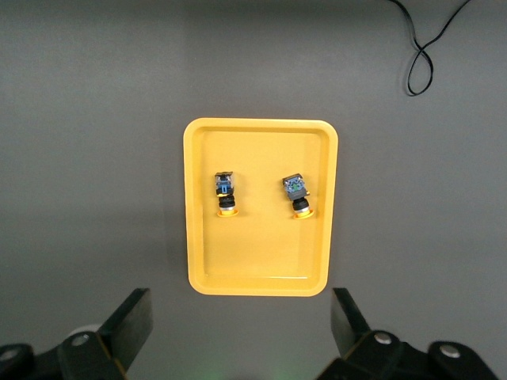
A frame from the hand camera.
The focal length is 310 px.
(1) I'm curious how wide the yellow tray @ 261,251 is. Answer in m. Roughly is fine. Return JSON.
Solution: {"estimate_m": 0.26}
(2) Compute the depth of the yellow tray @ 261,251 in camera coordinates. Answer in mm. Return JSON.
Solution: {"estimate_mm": 598}
